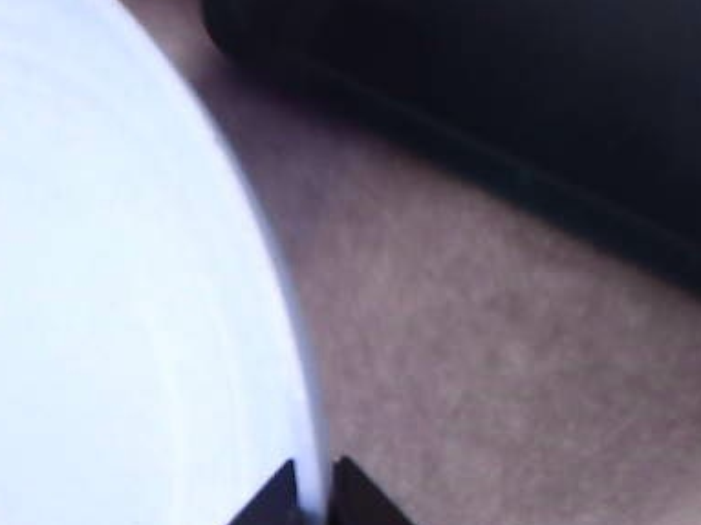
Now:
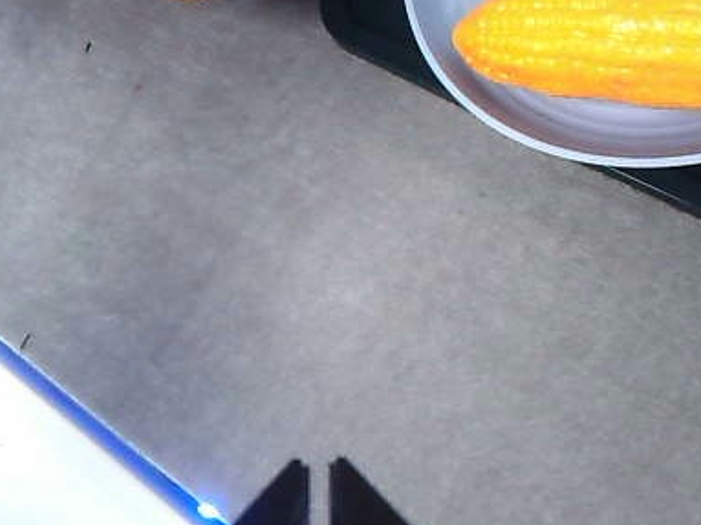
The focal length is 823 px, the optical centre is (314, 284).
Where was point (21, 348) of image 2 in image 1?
out of view
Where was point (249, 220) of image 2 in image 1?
hidden
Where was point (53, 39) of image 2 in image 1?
out of view
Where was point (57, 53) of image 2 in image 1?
out of view
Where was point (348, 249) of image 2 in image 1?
hidden
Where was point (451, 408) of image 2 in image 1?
out of view
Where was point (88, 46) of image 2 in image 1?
out of view
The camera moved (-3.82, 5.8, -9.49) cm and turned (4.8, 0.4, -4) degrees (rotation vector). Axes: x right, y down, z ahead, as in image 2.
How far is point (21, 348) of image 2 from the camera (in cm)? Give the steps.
In image 1: out of view, so can't triangulate
Depth ≈ 41.7 cm
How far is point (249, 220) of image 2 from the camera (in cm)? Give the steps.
In image 1: hidden, so can't triangulate
Depth ≈ 38.2 cm
